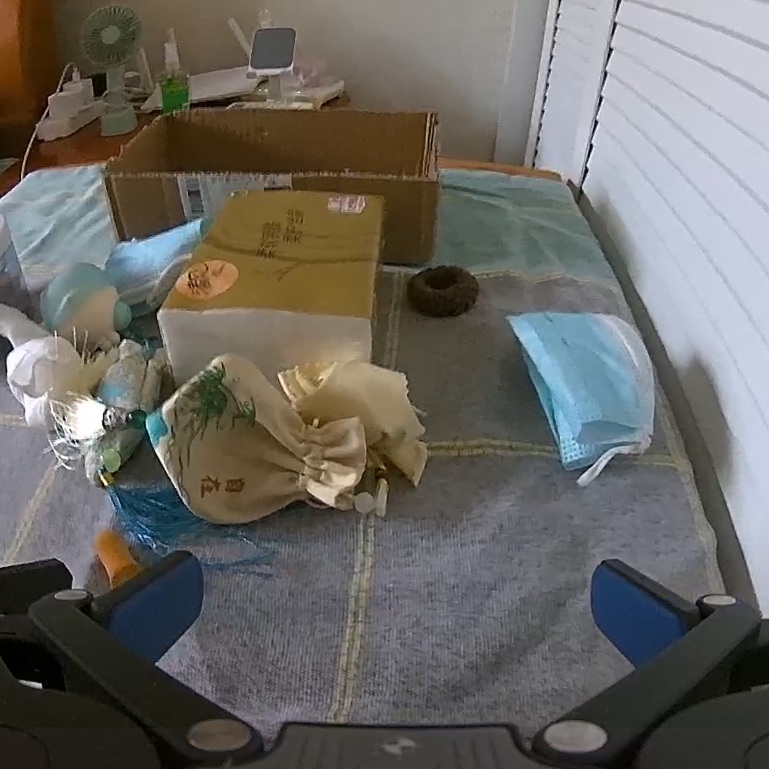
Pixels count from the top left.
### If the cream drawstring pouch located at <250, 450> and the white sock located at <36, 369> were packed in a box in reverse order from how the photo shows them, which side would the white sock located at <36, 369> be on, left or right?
Right.

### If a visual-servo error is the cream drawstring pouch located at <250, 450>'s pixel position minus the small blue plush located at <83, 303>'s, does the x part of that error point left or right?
Right.

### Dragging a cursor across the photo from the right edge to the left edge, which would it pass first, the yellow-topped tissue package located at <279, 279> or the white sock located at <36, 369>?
The yellow-topped tissue package.

